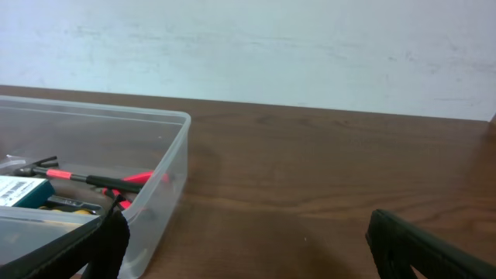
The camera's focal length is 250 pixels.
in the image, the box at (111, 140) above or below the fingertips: above
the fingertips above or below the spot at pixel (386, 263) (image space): above
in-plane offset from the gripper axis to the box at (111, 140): 192 mm left, 79 mm down
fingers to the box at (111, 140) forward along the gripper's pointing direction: 248 mm
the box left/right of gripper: left
